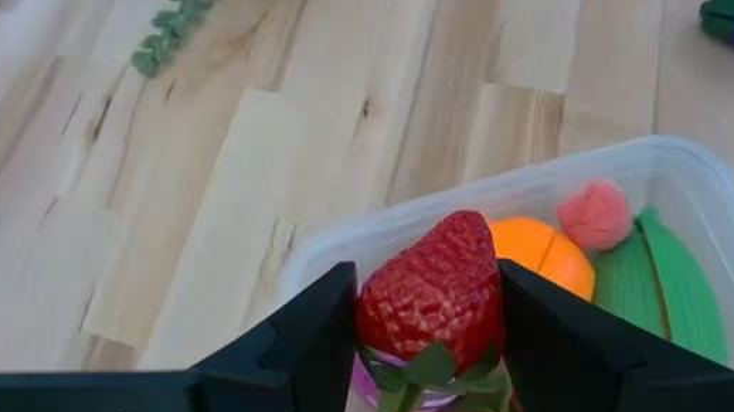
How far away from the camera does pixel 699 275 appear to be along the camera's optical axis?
0.528 feet

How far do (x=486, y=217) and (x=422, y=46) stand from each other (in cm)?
12.6

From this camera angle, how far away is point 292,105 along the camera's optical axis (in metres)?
0.259

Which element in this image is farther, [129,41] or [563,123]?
[129,41]

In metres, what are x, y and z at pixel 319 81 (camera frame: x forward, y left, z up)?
(0.261, 0.027, 0.071)

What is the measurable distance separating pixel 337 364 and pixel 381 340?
11 mm

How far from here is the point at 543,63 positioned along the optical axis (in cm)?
24.5

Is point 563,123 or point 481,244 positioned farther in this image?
point 563,123

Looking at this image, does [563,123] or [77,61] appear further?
[77,61]

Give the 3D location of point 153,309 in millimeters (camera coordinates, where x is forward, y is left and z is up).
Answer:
(234, 107, -52)

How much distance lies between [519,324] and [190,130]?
0.749 feet

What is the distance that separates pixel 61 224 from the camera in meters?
0.257

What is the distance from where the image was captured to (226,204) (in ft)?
0.808

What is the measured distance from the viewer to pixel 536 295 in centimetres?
8.3

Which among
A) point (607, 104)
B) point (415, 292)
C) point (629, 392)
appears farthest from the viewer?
point (607, 104)

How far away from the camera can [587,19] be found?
25.0cm

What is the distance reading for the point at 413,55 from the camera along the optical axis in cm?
25.8

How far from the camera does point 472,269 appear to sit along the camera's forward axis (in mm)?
95

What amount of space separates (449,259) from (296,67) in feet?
0.661

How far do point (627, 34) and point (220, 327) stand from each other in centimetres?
26.3

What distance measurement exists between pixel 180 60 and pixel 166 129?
1.84 inches

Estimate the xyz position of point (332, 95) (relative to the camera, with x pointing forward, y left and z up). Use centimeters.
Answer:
(25.8, 1.9, 6.2)

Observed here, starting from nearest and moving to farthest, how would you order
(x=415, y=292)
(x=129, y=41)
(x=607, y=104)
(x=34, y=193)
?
(x=415, y=292) < (x=607, y=104) < (x=34, y=193) < (x=129, y=41)
